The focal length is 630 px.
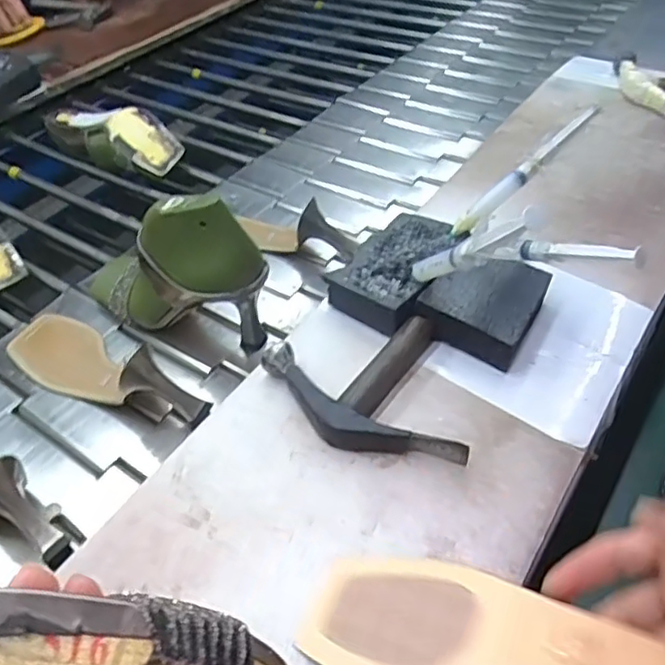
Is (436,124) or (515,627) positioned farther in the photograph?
(436,124)

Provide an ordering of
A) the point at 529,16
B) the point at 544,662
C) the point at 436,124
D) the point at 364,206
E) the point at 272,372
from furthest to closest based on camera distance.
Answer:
the point at 529,16 → the point at 436,124 → the point at 364,206 → the point at 272,372 → the point at 544,662

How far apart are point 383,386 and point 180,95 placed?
798 millimetres

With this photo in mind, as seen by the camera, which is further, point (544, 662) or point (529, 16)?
point (529, 16)

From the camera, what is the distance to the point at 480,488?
430mm

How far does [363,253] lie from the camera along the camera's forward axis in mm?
566

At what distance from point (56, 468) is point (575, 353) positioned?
445 mm

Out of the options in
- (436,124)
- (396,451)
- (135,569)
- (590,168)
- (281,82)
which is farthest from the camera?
(281,82)

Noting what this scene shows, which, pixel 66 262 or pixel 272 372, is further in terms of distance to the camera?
pixel 66 262

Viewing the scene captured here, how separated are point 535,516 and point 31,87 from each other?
3.229 feet

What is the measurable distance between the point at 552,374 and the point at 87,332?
0.445 metres

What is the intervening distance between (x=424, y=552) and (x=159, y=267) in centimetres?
33.6

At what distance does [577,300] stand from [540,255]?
8.5cm

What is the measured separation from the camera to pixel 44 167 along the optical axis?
92.3 cm

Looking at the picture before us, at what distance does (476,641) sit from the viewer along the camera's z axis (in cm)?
34.1

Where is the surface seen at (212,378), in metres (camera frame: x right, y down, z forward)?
(-0.114, 0.043, 0.599)

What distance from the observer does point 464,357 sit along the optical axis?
1.697ft

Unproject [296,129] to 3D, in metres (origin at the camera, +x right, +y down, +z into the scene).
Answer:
(-0.055, -0.311, 0.961)

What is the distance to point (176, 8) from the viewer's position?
127.9cm

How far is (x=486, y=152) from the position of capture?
0.752 m

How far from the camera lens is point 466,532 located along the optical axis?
408mm

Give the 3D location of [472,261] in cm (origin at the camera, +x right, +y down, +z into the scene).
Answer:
(9.9, -5.0, 44.5)

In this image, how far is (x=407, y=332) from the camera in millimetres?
518
